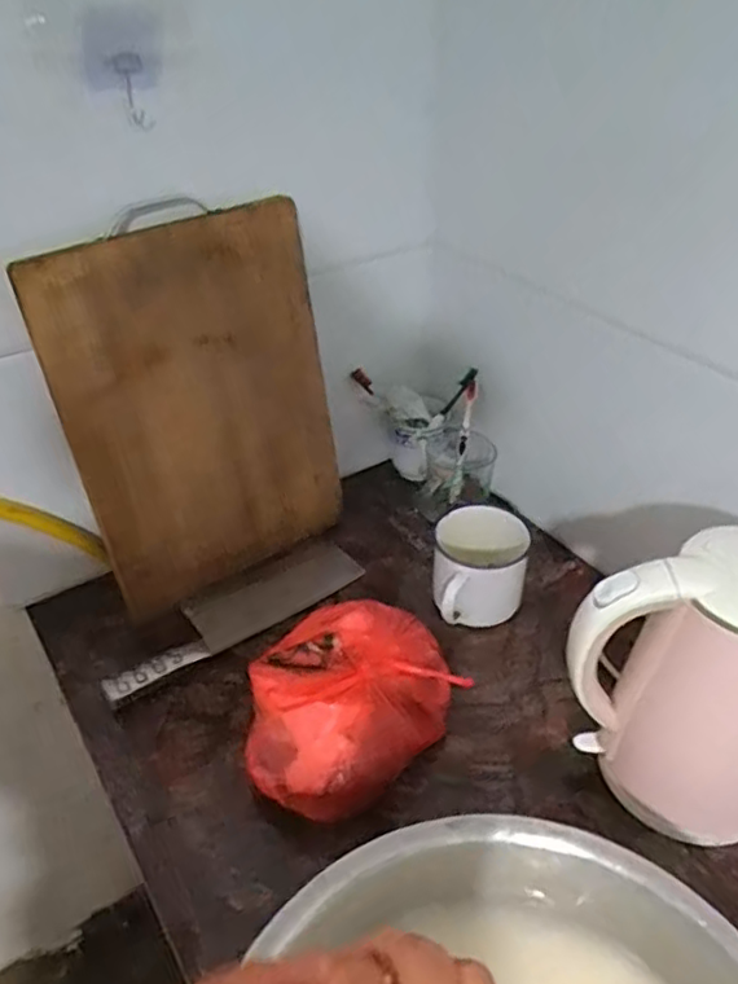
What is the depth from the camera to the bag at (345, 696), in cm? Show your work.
Opposite edges: (254, 787), (427, 628)
Physical size parallel to the image plane ≈ 21.7 cm
Apparent size = √((427 - 254)² + (787 - 628)²) = 235 px
Focal length ≈ 750 px
Depth = focal length × physical size / apparent size = 750 × 21.7 / 235 = 69.3 cm
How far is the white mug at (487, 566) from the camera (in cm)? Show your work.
Opposite edges: (481, 504), (481, 629)
Physical size parallel to the image plane ≈ 13.5 cm
Apparent size = 629 - 504 = 125 px
Depth = focal length × physical size / apparent size = 750 × 13.5 / 125 = 81.0 cm
